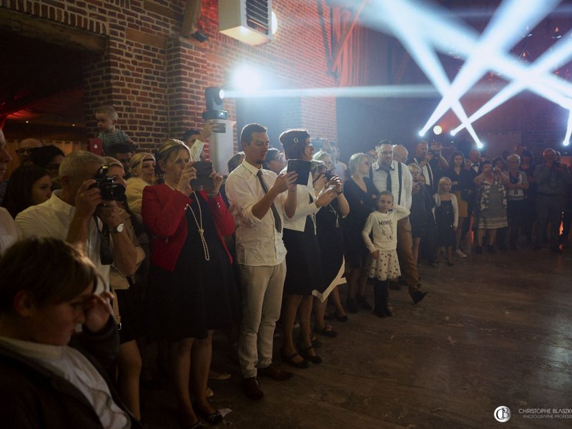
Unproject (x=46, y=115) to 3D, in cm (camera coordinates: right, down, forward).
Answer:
(-552, -228, 910)

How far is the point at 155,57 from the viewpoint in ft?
15.8

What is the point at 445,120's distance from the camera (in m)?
13.5

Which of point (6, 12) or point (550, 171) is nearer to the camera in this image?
point (6, 12)

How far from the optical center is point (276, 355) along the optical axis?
331cm

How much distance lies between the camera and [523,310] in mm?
4136

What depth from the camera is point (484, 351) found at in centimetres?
327

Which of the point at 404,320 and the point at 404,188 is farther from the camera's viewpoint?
the point at 404,188

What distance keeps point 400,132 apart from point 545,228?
24.4ft

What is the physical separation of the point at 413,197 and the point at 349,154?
256 inches

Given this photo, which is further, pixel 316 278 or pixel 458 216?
pixel 458 216

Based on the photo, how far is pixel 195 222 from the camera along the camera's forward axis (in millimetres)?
2333

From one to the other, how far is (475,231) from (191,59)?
5316 mm

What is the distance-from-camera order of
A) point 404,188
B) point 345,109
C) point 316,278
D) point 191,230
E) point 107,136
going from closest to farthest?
point 191,230 < point 316,278 < point 107,136 < point 404,188 < point 345,109

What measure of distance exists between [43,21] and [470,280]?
5.58 m

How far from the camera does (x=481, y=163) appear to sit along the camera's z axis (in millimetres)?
7611

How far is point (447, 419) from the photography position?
7.82ft

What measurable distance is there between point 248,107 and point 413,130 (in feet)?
27.7

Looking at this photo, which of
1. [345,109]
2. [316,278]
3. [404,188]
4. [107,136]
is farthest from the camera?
[345,109]

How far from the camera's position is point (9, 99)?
688 cm

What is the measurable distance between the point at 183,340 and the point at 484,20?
1413 centimetres

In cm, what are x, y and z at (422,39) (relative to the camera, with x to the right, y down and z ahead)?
(441, -567, 1296)

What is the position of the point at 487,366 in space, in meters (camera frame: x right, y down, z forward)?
(1.52, 1.15, 3.03)
